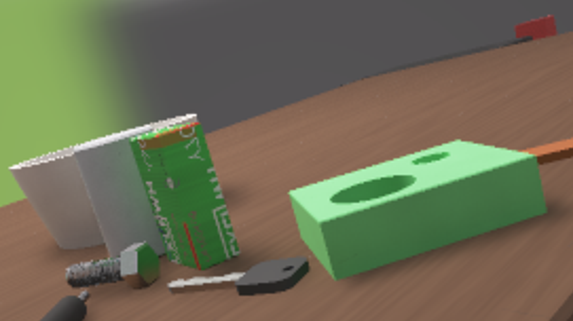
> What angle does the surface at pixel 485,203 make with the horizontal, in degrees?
about 90°
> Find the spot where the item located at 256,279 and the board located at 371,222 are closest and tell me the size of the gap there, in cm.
about 0.4 cm
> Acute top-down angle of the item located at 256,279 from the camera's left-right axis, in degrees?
about 25°
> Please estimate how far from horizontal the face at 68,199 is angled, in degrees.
about 78°
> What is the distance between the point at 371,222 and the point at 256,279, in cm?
about 4.1 cm
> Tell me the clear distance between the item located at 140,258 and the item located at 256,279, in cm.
about 1.7 cm
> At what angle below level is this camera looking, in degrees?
about 8°
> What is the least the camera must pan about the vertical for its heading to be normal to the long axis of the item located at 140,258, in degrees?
about 20°
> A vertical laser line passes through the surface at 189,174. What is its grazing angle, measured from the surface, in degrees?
about 0°
